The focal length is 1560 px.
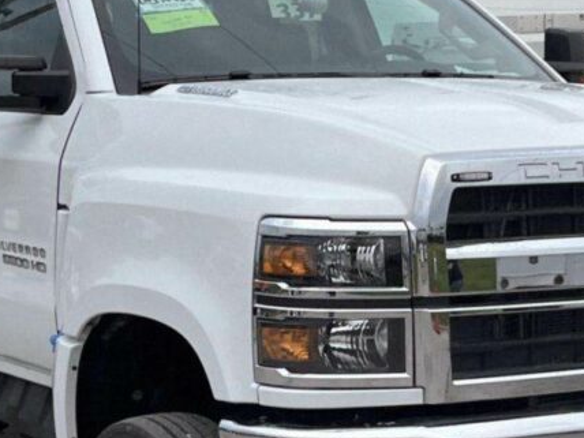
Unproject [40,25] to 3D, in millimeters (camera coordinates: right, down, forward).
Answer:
(-814, -627, 5047)

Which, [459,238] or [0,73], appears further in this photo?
[0,73]

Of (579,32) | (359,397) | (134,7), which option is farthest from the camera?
(579,32)

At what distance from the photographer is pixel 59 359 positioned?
4.49 m

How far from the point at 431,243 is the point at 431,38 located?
1887 millimetres

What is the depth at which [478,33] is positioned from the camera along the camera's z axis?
18.3ft

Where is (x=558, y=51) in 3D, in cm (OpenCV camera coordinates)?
(98, -62, 583)

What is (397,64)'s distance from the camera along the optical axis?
200 inches

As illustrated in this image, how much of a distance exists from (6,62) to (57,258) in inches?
23.6

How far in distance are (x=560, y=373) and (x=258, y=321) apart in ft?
2.42

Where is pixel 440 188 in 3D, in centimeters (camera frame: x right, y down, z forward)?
(34, -7, 358)

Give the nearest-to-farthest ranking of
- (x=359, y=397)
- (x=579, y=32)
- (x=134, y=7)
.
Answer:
(x=359, y=397)
(x=134, y=7)
(x=579, y=32)

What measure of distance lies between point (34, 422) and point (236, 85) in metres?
1.44

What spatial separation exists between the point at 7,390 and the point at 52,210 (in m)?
1.02

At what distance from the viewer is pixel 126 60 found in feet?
15.4

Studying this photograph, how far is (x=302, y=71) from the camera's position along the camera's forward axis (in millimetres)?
4848

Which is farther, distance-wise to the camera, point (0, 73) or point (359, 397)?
point (0, 73)

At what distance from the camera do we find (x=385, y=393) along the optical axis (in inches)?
142

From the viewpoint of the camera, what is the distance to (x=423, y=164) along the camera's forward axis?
3.61 meters

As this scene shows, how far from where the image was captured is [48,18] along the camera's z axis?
501 centimetres

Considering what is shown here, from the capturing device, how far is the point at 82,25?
4.77 m

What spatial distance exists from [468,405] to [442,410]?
0.07 meters
